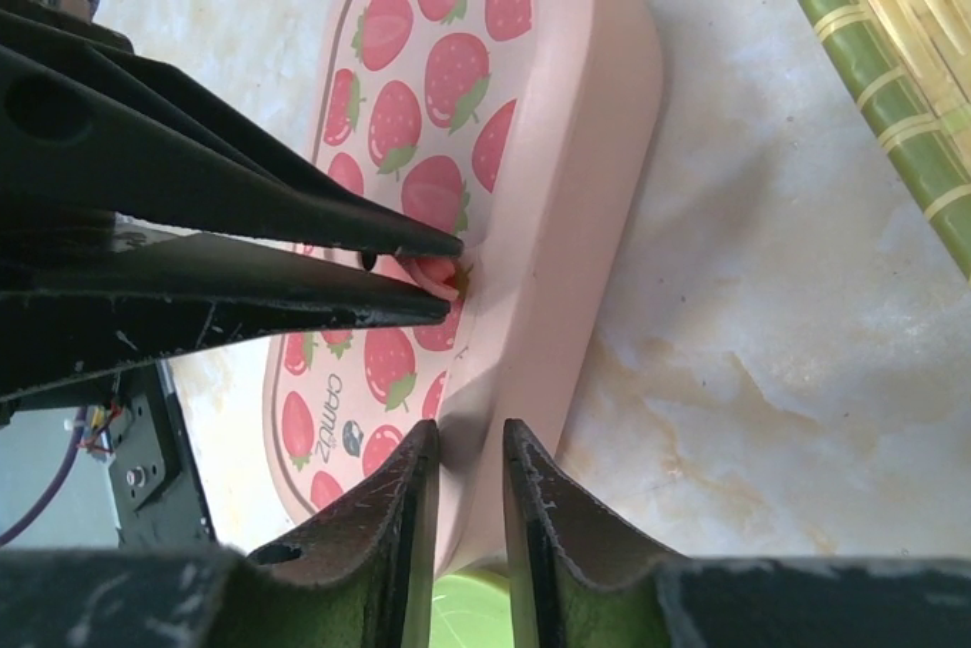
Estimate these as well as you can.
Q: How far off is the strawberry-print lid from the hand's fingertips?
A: roughly 9.3 centimetres
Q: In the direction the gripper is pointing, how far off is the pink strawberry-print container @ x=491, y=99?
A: It's 5.1 centimetres.
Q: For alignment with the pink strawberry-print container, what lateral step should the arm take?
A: Something like 0.4 centimetres to the right.
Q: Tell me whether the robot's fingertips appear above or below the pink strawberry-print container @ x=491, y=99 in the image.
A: In the image, the robot's fingertips are below the pink strawberry-print container @ x=491, y=99.
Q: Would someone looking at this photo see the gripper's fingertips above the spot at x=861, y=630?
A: Yes.
